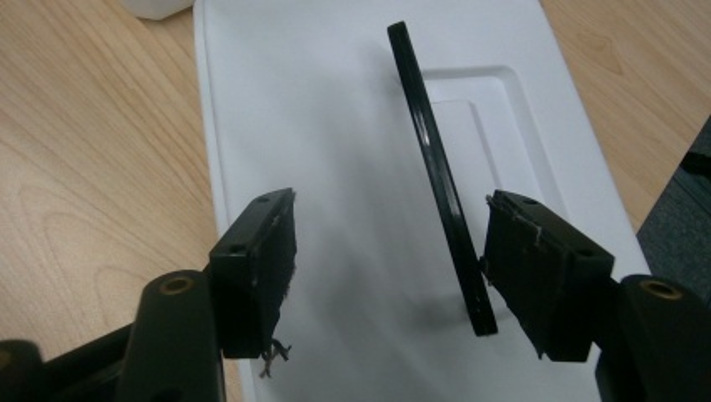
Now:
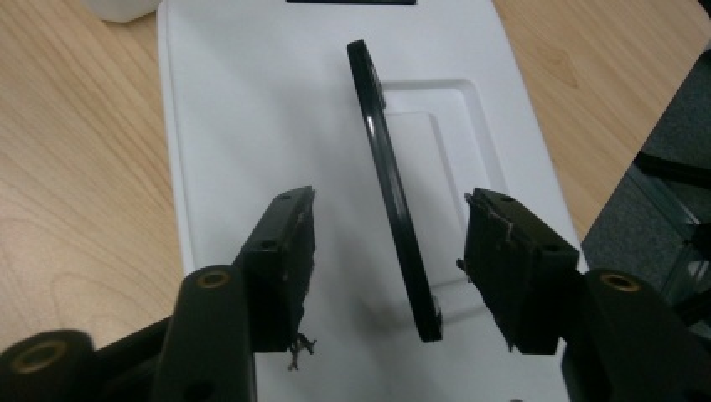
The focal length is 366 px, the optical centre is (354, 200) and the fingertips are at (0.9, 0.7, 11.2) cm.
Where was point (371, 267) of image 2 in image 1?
[414, 259]
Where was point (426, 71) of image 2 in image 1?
[465, 58]
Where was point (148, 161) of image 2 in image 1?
[185, 156]
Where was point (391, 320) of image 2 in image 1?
[439, 315]
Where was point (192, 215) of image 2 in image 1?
[229, 208]
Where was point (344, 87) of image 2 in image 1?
[382, 77]
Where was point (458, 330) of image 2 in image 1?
[507, 327]
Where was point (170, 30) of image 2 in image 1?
[207, 25]
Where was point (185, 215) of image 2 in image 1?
[223, 208]
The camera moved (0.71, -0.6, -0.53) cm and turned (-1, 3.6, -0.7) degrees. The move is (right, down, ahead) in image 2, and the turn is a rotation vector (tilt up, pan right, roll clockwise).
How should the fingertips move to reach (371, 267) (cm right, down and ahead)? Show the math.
In image 1: (414, 259)
Lens distortion: small
Corrected for the turn = (414, 259) rotated by (1, -3.6, 0.7) degrees = (390, 253)
Disparity in x = 390 - 371 = 19 px
Pixels from centre = 390 - 354 = 36 px
Depth = (focal length * move right - pixels from centre * move ahead) / disparity = (366 * 0.71 - 36 * (-0.53)) / 19 = (259.86 - (-19.08)) / 19 = 278.94 / 19 = 14.7 cm
Right of the camera = (x - centre x) * depth / focal length = (371 - 354) * 14.7 / 366 = 0.7 cm
Down from the camera = (y - centre y) * depth / focal length = (267 - 200) * 14.7 / 366 = 2.7 cm
From the fingertips = (right, down, depth) - fingertips = (0.7, 2.7, 14.7) - (0.9, 0.7, 11.2) = (-0.2, 2.0, 3.5) cm
Would closing now pinch that exact spot? no
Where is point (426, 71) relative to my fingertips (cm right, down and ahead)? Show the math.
In image 1: (465, 58)
Lens distortion: small
Corrected for the turn = (465, 58) rotated by (1, -3.6, 0.7) degrees = (443, 54)
Disparity in x = 443 - 426 = 17 px
Pixels from centre = 443 - 354 = 89 px
Depth = (focal length * move right - pixels from centre * move ahead) / disparity = (366 * 0.71 - 89 * (-0.53)) / 17 = (259.86 - (-47.17)) / 17 = 307.03 / 17 = 18.1 cm
Right of the camera = (x - centre x) * depth / focal length = (426 - 354) * 18.1 / 366 = 3.6 cm
Down from the camera = (y - centre y) * depth / focal length = (71 - 200) * 18.1 / 366 = -6.4 cm
From the fingertips = (right, down, depth) - fingertips = (3.6, -6.4, 18.1) - (0.9, 0.7, 11.2) = (2.7, -7.1, 6.9) cm
Would closing now pinch that exact spot? no
